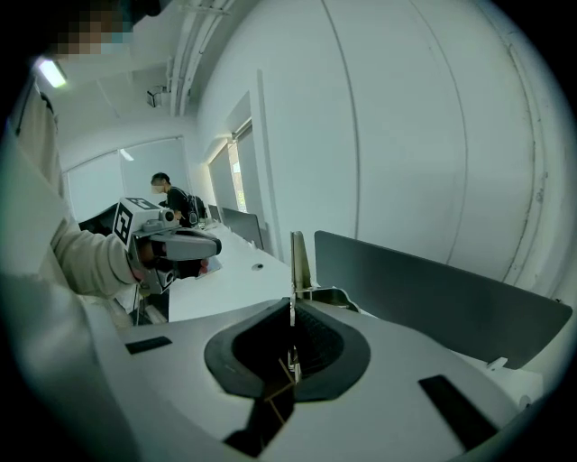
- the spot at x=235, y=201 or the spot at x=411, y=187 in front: the spot at x=411, y=187
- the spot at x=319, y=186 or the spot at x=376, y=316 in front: the spot at x=376, y=316
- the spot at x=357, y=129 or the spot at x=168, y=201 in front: the spot at x=357, y=129
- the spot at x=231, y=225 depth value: 1212 millimetres
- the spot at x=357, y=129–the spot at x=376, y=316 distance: 583 millimetres
